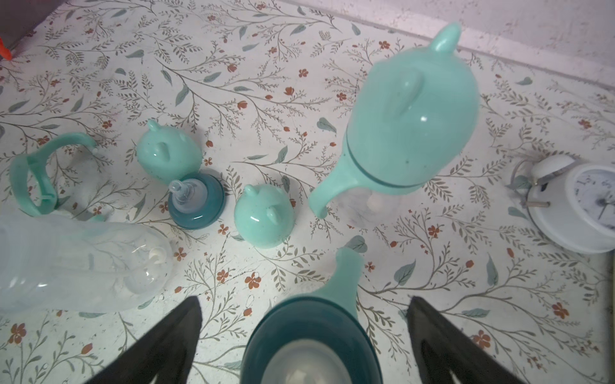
What's the depth to the capped bottle near (x=412, y=133) (millimetres)?
It's 103 millimetres away.

If I'm looking through this camera, how far away is the loose collar near (x=196, y=205) (millimetres)?
Around 249 millimetres.

Could you tell me how far apart the loose cap near (x=170, y=154) and the point at (x=91, y=99) really are (millimetres)?
They're about 220 millimetres apart.

The point at (x=502, y=247) or the point at (x=152, y=347): which one is nearer the camera?
It looks like the point at (x=152, y=347) is nearer.

The capped bottle near (x=412, y=133) from the point at (x=441, y=287), distance (millimetres)?
Somewhere around 208 millimetres.

Quick one: how much further out is the point at (x=215, y=74) than the point at (x=199, y=179) (millimetres)?
About 89 millimetres.

Range to the loose cap near (x=170, y=154) (millimetres)?
About 253 millimetres from the camera.

